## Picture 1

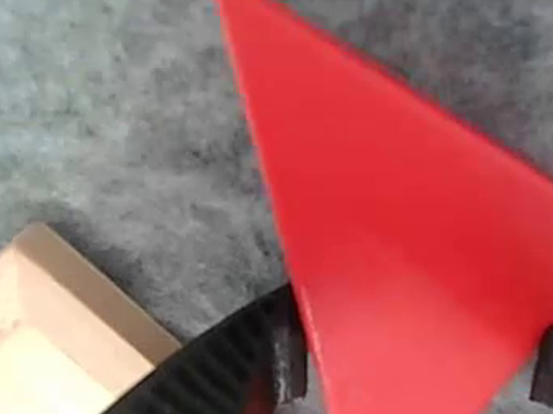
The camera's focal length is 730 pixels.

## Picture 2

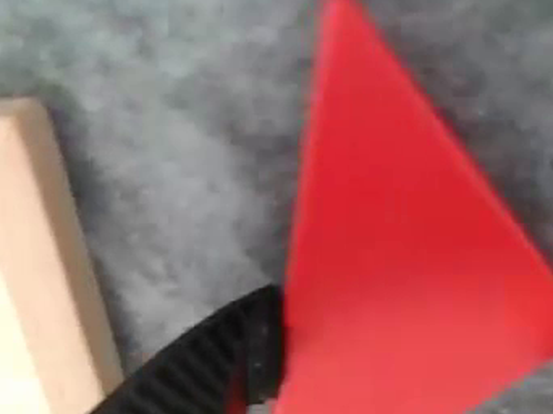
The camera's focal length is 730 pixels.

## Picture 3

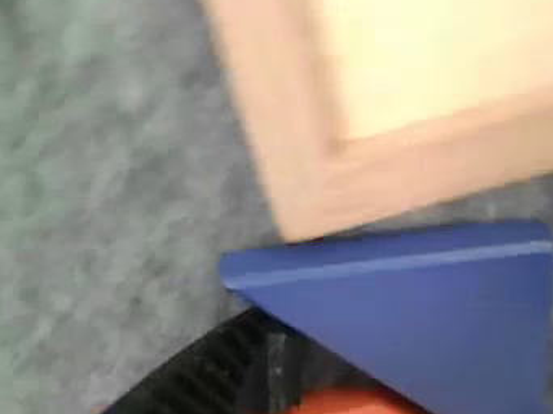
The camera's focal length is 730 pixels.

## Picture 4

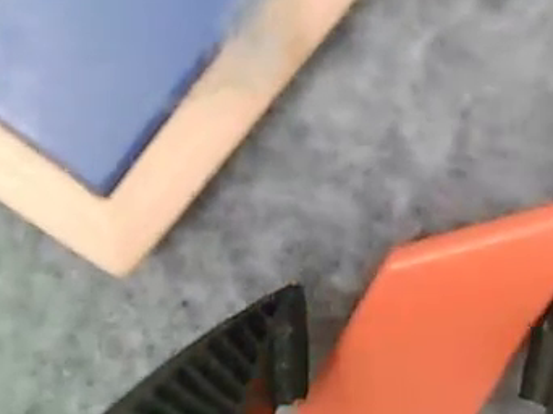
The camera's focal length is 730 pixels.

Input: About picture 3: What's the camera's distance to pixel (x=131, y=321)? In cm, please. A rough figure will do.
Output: 12
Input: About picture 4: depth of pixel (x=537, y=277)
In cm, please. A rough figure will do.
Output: 12
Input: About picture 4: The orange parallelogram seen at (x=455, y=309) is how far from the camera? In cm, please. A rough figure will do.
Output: 12
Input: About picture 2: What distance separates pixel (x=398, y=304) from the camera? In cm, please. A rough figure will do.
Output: 11
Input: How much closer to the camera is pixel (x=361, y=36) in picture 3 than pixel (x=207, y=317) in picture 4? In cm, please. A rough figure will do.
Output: 3
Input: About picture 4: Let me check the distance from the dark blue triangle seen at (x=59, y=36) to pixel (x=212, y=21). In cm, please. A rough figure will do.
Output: 2
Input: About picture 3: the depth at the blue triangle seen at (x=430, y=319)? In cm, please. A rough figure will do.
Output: 12
